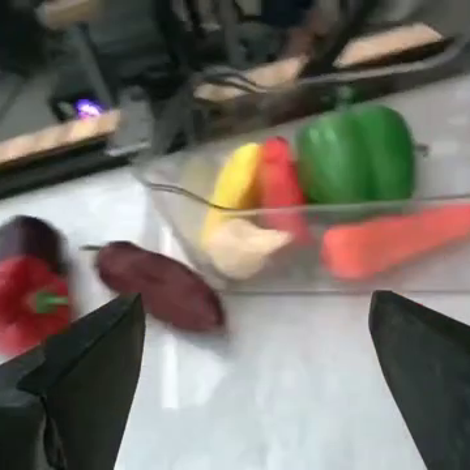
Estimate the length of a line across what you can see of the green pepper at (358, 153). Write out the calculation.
Physical size ≈ 6.5 cm
Endpoints: (298, 158), (413, 149)
Size in the image = √((413 − 298)² + (158 − 149)²) = 115 px
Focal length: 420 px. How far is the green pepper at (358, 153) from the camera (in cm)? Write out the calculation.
Depth = focal length × physical size / size in the image = 420 × 6.5 / 115 = 23.7 cm
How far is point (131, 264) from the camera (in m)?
0.31
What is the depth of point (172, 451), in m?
0.24
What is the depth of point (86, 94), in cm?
173.7
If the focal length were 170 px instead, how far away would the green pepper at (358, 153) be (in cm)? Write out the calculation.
Depth = focal length × physical size / size in the image = 170 × 6.5 / 115 = 9.6 cm
